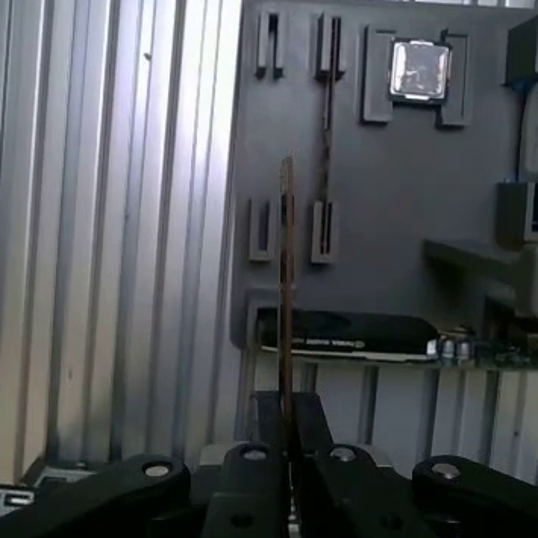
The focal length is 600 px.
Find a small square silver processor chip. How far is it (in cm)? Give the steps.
Position in the image: (419, 61)
Edges: (417, 100), (422, 42)
Size in the image = sqrt((422 - 417)^2 + (100 - 42)^2) = 58 px
Physical size ≈ 3.4 cm
Depth = focal length * physical size / size in the image = 600 * 3.4 / 58 = 35.2 cm
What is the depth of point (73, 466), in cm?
36.2
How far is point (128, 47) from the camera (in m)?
0.362
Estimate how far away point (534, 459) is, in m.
0.383
